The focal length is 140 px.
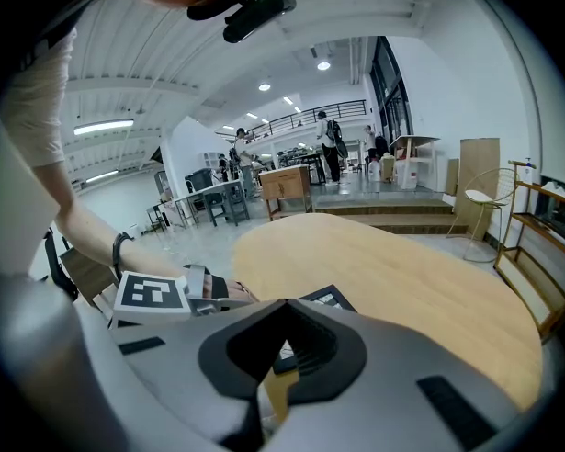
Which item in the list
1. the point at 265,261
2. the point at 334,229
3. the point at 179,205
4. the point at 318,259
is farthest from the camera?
the point at 179,205

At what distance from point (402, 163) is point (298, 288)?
2507 mm

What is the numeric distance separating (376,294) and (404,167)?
2.31 m

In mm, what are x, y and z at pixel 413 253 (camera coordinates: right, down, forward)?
(343, 69, 276)

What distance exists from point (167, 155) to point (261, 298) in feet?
14.41

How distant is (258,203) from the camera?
2512 millimetres

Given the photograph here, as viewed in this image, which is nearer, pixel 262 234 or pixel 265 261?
pixel 265 261

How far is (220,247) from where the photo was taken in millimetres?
1721

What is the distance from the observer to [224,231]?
2.33 meters

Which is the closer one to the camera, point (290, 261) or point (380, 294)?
point (380, 294)

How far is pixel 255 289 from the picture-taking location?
1.021ft

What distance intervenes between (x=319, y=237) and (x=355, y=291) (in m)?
0.26

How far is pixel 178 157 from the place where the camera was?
308.7 centimetres

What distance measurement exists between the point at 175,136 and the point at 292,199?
3874 millimetres

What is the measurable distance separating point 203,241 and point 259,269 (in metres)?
2.09

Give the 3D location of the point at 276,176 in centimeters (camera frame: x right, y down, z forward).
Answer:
(-8.5, -64.2, 176.1)

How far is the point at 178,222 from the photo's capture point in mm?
3251

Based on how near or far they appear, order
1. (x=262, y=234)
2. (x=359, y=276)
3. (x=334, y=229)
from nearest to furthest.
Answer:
(x=359, y=276)
(x=334, y=229)
(x=262, y=234)

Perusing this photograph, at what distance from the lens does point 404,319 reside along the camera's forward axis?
15.1 centimetres

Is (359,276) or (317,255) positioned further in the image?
(317,255)

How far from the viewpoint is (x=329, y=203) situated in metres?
1.87

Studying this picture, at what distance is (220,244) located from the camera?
5.920 ft

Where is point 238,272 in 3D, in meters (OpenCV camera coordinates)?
(-0.133, 0.138, 0.395)
